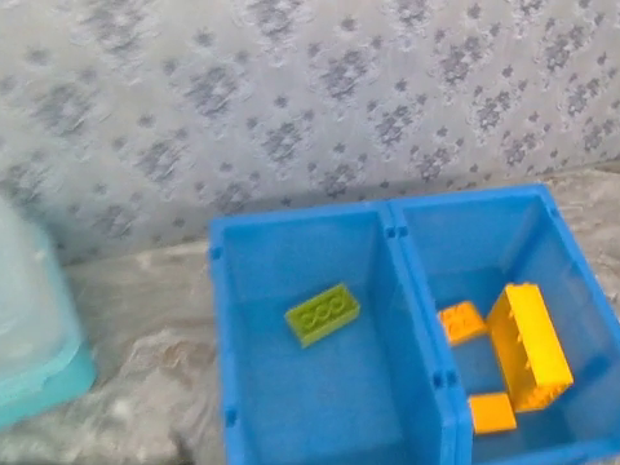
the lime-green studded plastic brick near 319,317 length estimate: 2.6 in
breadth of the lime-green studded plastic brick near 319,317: 1.5 in
